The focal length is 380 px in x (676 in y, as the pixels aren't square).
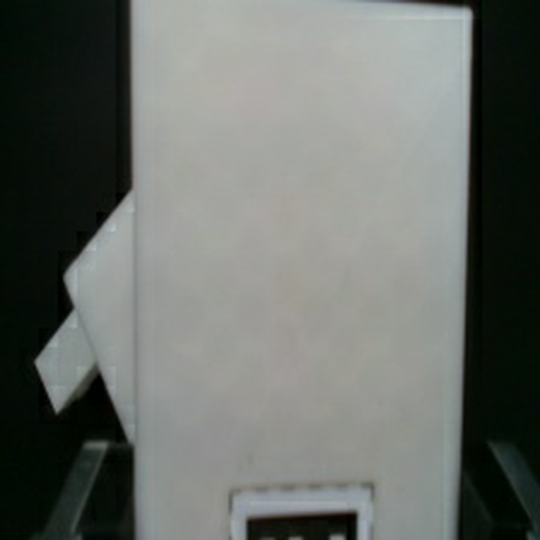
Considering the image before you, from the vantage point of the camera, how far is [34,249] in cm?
22.9

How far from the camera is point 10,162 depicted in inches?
8.99

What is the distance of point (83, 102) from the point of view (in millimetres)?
227

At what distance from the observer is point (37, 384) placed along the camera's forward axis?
232mm

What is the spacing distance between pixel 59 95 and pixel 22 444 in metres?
0.12

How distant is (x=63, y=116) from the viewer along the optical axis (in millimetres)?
227

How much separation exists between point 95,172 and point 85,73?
0.03m

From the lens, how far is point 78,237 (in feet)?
0.76

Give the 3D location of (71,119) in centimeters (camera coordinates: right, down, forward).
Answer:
(-12.0, -4.9, 22.7)

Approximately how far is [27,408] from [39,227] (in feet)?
0.20

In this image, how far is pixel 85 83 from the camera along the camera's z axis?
0.743 ft

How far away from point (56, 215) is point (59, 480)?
0.299 ft

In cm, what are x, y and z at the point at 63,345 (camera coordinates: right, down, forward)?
(-11.2, 2.4, 20.4)

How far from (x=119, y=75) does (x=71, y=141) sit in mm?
36

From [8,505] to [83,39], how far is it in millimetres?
166

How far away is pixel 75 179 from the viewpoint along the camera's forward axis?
8.96 inches

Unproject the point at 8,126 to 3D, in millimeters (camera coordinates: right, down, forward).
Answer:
(-159, -47, 228)

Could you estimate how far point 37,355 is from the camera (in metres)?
0.23
